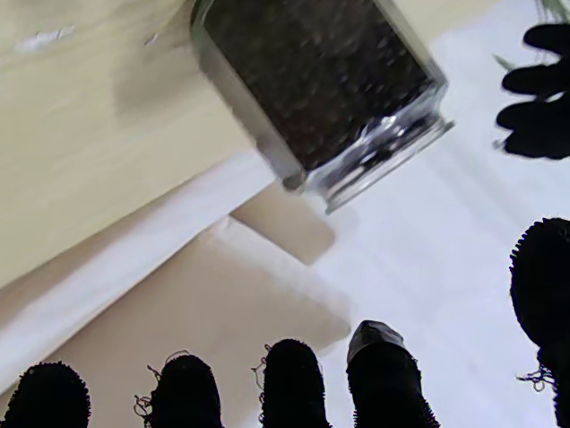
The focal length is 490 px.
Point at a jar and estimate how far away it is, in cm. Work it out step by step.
Pixel: (328, 79)
Endpoints: (236, 114), (392, 4)
Apparent span = √((392 - 236)² + (114 - 4)²) = 191 px
Real span ≈ 10.6 cm
Distance = focal length · real span / apparent span = 490 · 10.6 / 191 = 27.2 cm
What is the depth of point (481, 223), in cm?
73.4
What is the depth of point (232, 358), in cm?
56.2
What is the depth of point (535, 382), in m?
0.664
